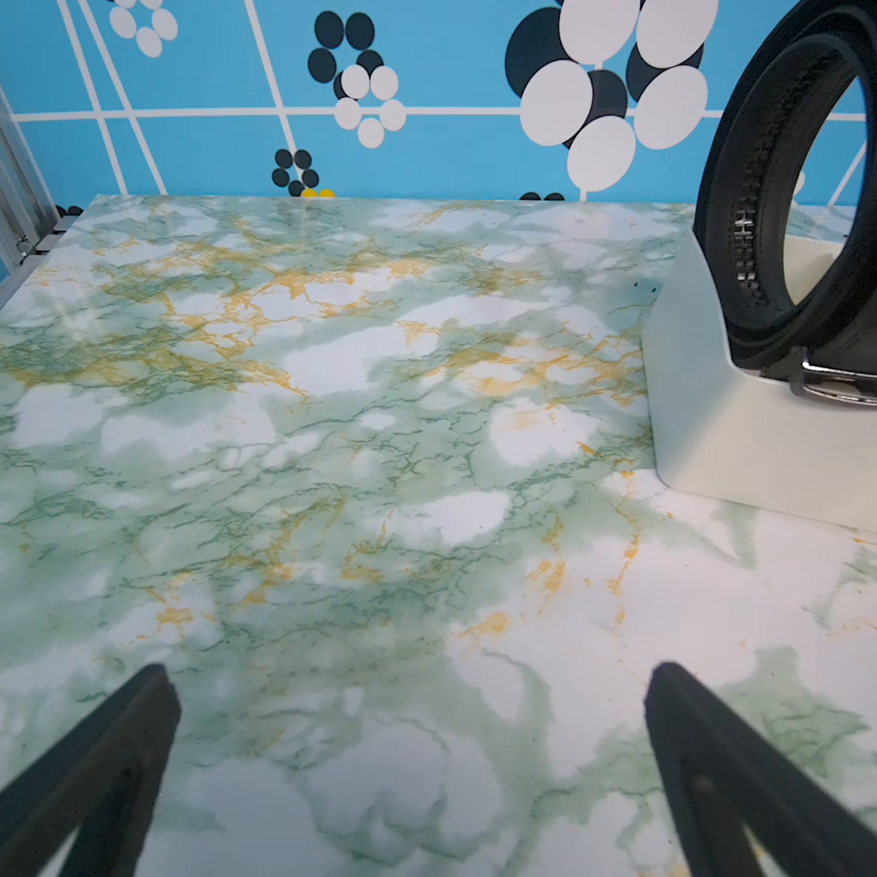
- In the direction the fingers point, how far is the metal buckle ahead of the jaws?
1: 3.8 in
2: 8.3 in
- 1
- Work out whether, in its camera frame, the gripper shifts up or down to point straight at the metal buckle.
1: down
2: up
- 2
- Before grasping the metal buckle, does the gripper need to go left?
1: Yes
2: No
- 2
